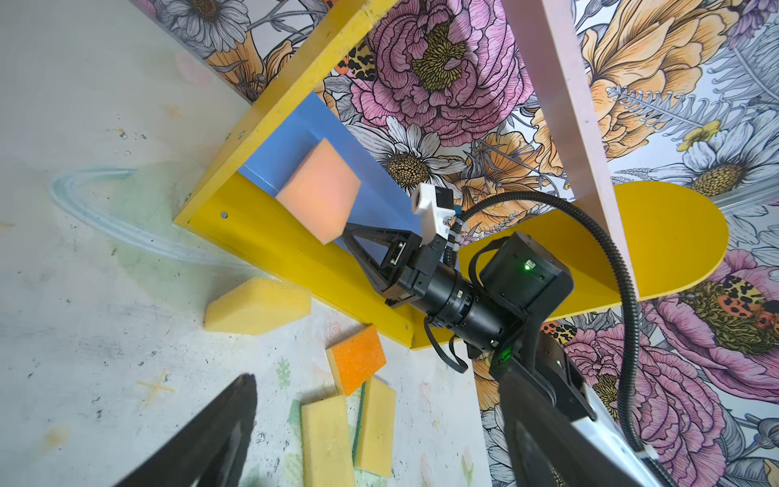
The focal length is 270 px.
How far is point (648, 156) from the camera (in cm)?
61.6
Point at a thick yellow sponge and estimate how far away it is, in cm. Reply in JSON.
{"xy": [328, 469], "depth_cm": 34.9}
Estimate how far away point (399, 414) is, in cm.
51.4
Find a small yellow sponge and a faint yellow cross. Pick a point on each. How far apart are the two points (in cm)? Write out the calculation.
Small yellow sponge: pixel (266, 303), depth ≈ 26.6 cm
Faint yellow cross: pixel (155, 386), depth ≈ 26.3 cm
Offset across the image ≈ 12.9 cm
Depth offset = 26.6 - 26.3 = 0.3 cm
Straight-line distance = √(offset across the image² + depth offset²) = √(12.9² + 0.3²) = 12.9 cm
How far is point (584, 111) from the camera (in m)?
0.21
